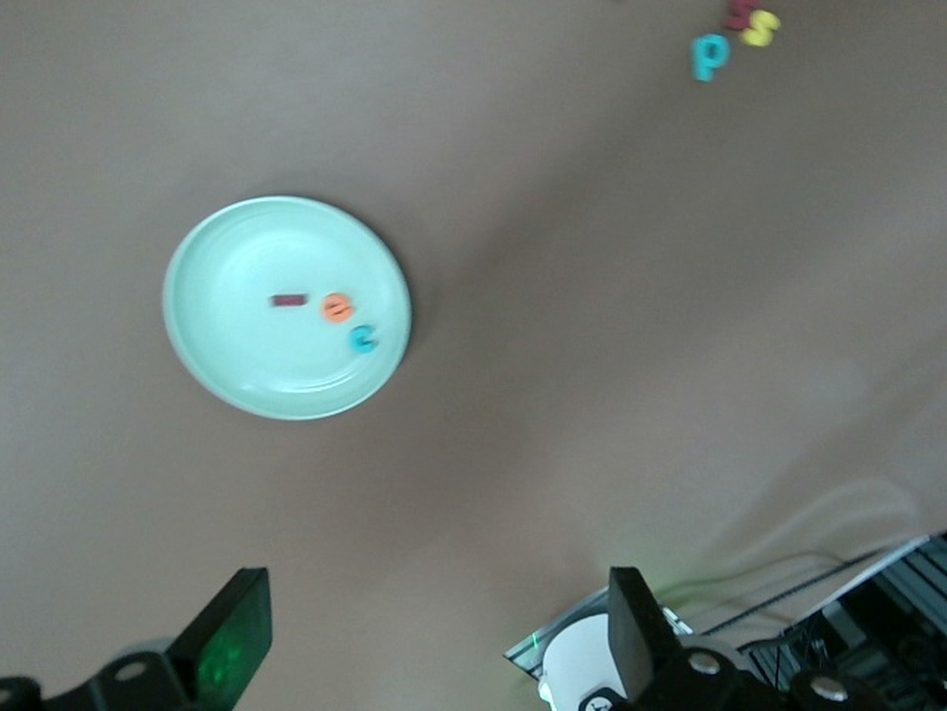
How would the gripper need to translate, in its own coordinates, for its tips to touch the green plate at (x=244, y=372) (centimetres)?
left: 19.8cm, then up: 2.2cm, then forward: 34.9cm
